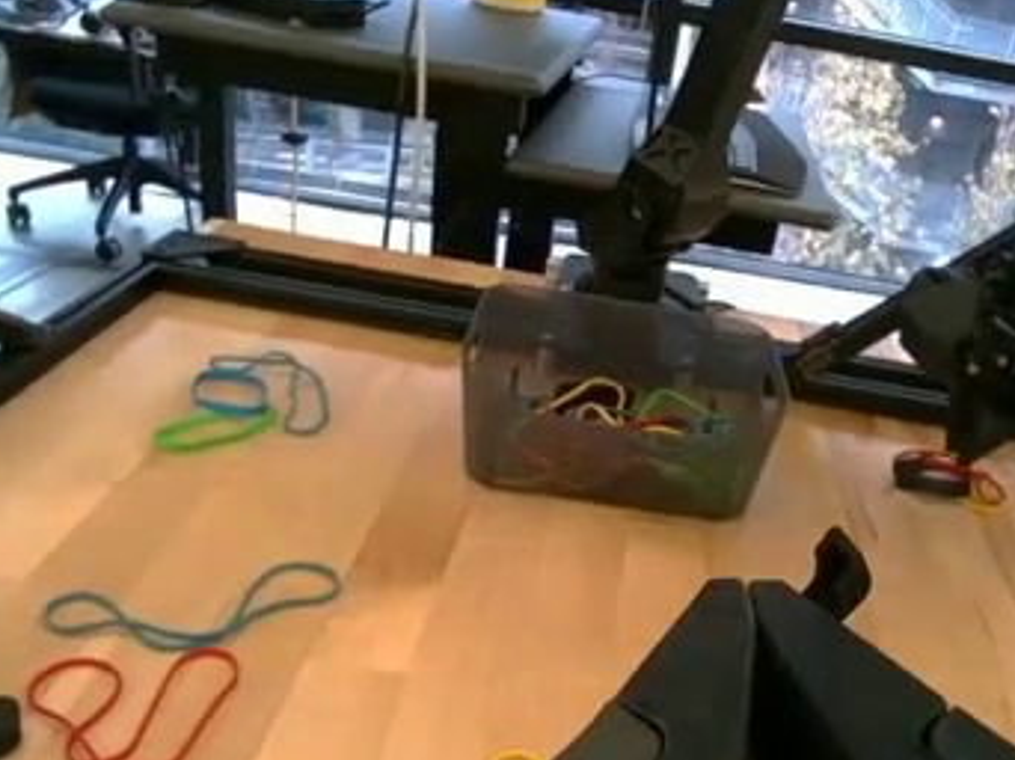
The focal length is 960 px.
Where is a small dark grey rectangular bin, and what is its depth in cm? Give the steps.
Pixel: (660, 449)
Opposite edges: (463, 378), (780, 426)
Size in pixels = √((780 - 463)² + (426 - 378)²) = 321 px
Real size ≈ 18.5 cm
Depth = focal length × real size / size in pixels = 960 × 18.5 / 321 = 55.3 cm
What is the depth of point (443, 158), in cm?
101.2
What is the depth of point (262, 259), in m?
0.785
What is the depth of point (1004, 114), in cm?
326.2
